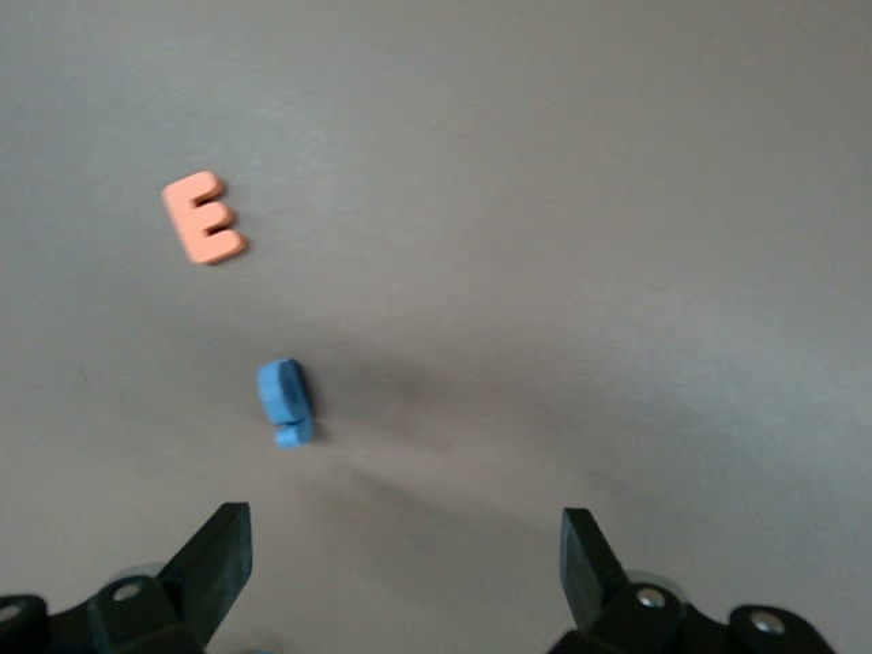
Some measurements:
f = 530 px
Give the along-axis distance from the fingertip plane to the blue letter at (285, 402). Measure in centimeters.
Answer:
3.9cm
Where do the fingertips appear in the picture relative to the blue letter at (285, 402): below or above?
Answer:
below
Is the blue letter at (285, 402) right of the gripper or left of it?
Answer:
left
